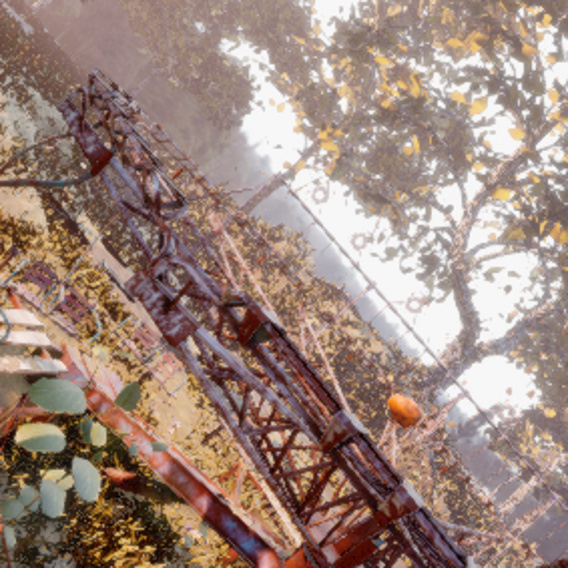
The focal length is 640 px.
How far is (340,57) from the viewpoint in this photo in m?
51.4

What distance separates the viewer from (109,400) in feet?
29.5

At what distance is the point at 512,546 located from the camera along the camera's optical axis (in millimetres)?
59769

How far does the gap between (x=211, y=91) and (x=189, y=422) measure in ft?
165

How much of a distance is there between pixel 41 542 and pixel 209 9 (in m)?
60.2

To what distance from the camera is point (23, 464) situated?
734cm

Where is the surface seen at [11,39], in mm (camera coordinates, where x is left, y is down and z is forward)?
(11032, -9706, 25559)

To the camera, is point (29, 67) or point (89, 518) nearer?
point (89, 518)

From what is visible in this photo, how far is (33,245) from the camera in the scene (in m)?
13.8

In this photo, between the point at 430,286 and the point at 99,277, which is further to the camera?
the point at 430,286

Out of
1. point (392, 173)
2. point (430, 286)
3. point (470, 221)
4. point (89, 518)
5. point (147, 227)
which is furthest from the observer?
point (392, 173)

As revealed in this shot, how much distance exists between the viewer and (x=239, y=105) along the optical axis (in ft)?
205

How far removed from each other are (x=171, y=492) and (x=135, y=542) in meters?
1.26

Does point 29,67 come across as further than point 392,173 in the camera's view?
No

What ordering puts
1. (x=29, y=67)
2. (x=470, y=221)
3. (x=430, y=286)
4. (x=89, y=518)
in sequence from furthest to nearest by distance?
(x=430, y=286) > (x=470, y=221) > (x=29, y=67) > (x=89, y=518)

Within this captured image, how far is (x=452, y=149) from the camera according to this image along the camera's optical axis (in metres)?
58.3

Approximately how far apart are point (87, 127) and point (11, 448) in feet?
15.6

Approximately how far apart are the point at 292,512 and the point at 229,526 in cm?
257

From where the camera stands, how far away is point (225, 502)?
7.28m

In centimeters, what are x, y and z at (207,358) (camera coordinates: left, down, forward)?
(69, 67, 554)

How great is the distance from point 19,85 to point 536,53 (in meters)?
23.2

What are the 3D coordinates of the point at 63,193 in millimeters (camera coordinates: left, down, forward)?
(7200, -2857, 20359)

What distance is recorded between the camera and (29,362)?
8035 mm
